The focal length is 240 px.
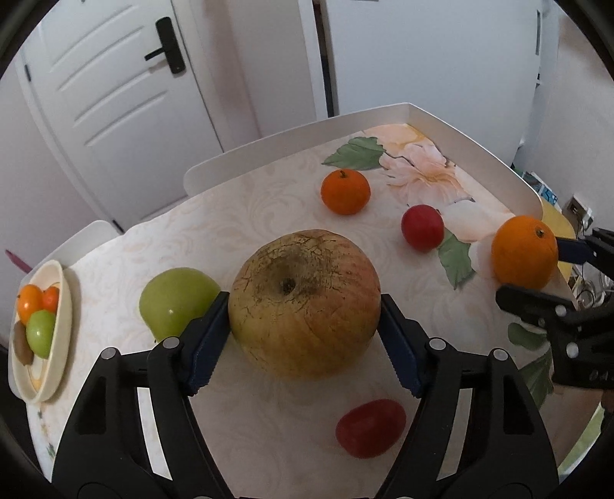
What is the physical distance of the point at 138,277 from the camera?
0.575ft

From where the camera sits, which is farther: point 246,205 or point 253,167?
point 253,167

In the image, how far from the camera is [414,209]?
14.9 cm

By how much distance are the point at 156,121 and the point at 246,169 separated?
0.918 m

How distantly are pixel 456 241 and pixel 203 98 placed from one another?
3.420ft

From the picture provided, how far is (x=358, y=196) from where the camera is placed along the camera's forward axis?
0.172 m

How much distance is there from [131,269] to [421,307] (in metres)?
0.247

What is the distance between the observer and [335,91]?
274 mm

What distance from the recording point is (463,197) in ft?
0.578

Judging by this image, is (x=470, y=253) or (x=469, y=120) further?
(x=469, y=120)

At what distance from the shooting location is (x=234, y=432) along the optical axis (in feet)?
0.314

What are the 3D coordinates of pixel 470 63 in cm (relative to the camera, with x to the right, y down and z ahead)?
(32.7, -34.1, 28.7)

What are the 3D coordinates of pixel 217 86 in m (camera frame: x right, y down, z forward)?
(-0.373, -0.625, 0.803)

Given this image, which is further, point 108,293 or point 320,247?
point 108,293

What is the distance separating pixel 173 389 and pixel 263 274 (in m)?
0.057

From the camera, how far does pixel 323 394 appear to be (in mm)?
108

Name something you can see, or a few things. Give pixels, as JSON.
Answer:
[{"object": "door", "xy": [115, 96]}]

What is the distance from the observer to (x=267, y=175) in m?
0.226
